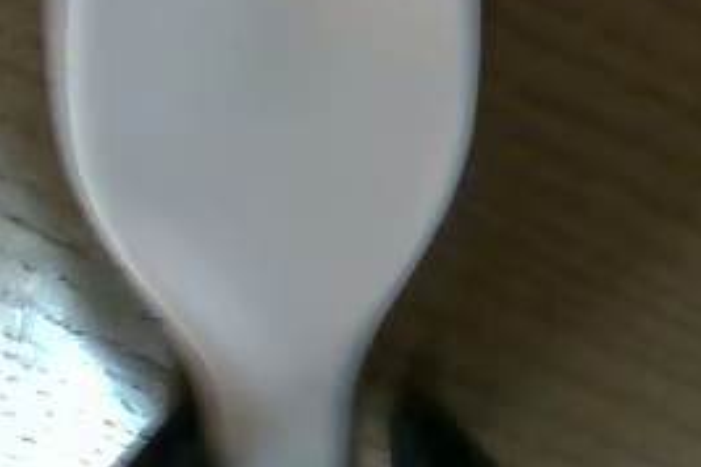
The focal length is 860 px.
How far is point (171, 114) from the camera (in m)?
0.073
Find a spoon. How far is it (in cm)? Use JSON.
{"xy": [263, 11], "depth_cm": 7.0}
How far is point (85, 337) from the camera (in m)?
0.090
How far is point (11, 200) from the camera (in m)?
0.082
